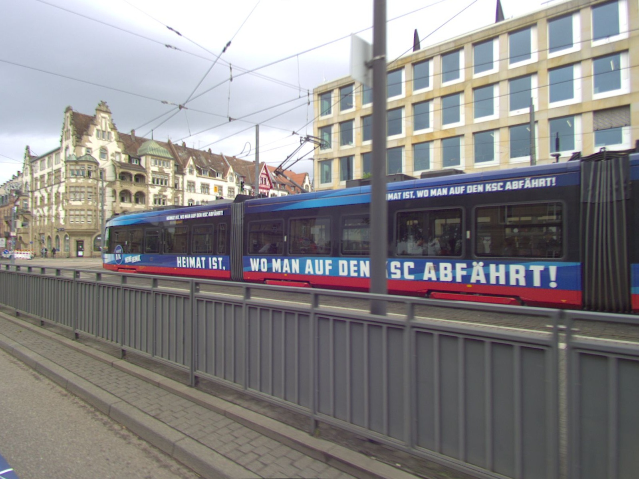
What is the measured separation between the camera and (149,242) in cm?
1904

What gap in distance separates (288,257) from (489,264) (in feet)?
20.3

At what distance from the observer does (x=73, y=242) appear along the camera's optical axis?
61292mm

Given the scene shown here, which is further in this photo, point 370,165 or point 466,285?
point 466,285

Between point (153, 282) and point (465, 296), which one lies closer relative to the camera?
point (465, 296)

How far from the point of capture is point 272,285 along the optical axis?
1375 centimetres

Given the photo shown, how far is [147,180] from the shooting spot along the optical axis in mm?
68183

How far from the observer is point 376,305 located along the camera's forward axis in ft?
35.3

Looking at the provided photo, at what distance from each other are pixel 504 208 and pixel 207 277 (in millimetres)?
11278

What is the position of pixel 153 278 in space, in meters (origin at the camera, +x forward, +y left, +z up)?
(18.88, 8.07, -1.83)

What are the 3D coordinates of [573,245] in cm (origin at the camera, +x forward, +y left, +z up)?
(858, -516, -12)

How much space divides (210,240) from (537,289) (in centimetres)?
1511

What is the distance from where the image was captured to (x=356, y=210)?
11778 mm

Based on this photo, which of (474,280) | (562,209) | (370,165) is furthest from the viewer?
(562,209)

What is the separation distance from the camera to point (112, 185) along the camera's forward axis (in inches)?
2555

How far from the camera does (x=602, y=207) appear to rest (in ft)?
27.6

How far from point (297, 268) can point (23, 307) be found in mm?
7855

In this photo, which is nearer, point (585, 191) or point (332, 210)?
point (585, 191)

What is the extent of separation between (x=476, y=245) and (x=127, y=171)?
6754 centimetres

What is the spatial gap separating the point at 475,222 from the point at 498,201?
688 mm

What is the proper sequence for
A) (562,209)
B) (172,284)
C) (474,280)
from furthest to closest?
(172,284)
(562,209)
(474,280)

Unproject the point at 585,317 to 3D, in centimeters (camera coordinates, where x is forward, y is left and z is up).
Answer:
(917, -576, -166)

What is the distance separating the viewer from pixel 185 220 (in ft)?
56.3
